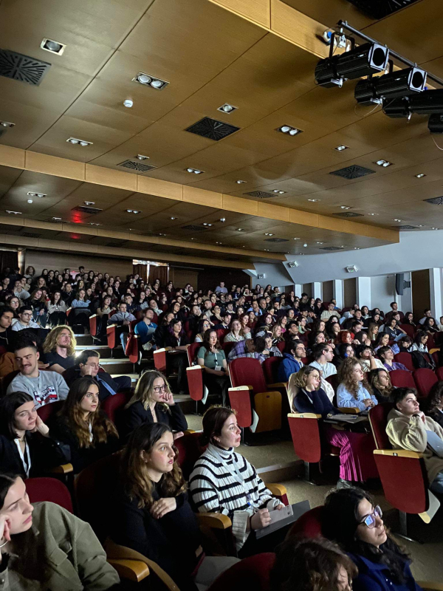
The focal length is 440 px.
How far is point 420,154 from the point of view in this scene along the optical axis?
5078 mm

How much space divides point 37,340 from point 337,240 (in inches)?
316

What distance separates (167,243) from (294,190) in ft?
15.9

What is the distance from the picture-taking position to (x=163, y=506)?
5.24 ft

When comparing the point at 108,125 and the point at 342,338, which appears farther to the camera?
the point at 342,338

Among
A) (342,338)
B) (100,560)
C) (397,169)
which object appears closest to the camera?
(100,560)

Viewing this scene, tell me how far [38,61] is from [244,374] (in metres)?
3.06

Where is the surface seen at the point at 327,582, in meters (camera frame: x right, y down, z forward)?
(0.23, 0.62, 0.95)

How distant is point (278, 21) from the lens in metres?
3.03

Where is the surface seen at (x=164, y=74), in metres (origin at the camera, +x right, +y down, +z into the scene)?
(-0.46, -1.78, 3.52)

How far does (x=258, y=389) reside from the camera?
13.0ft

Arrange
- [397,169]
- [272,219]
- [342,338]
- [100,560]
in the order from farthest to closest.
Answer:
[272,219]
[342,338]
[397,169]
[100,560]

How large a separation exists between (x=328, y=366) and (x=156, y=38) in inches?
124

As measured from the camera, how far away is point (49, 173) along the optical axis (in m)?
5.68

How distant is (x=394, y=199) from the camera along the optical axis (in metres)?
7.22

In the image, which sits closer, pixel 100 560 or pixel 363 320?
pixel 100 560

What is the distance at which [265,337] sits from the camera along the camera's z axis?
486 centimetres

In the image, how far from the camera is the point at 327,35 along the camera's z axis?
10.5 feet

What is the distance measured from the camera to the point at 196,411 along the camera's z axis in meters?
4.43

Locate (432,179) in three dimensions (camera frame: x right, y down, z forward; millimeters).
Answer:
(2882, -1590, 5984)

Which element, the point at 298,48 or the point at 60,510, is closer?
the point at 60,510

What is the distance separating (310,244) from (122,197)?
5.53 meters

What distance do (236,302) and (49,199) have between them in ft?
14.8
